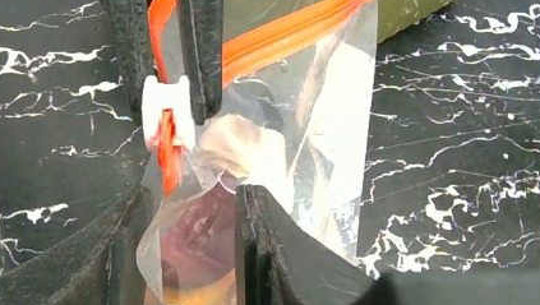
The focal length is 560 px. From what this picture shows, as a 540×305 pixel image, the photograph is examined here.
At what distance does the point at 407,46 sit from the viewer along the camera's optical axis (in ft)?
1.76

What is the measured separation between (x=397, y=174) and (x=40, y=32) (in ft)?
1.01

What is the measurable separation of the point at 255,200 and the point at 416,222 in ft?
1.06

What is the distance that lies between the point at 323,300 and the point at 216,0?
6.0 centimetres

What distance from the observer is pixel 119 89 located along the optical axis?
16.58 inches

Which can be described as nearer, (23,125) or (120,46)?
(120,46)

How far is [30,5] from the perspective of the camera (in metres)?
0.44

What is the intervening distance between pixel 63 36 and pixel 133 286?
35.5 cm

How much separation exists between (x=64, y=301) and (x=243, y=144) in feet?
0.24

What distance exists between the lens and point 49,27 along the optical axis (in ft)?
1.42

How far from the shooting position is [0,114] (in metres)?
0.38

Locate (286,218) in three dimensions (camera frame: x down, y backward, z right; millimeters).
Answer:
(14, -120, 3)

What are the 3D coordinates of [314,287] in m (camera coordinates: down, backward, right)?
(0.019, -0.081, 0.006)

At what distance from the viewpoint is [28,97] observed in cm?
39.6

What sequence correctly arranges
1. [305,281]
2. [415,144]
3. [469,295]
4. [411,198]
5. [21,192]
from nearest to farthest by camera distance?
[469,295]
[305,281]
[21,192]
[411,198]
[415,144]

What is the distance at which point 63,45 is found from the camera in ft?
1.40

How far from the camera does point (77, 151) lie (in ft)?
1.26

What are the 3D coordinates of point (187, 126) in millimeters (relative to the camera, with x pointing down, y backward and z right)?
(-5, -113, -17)

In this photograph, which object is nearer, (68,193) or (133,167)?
(68,193)

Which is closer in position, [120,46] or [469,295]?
[469,295]

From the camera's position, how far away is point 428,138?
0.48 meters

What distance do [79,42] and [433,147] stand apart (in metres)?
0.31

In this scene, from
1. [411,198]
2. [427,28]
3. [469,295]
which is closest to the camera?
[469,295]
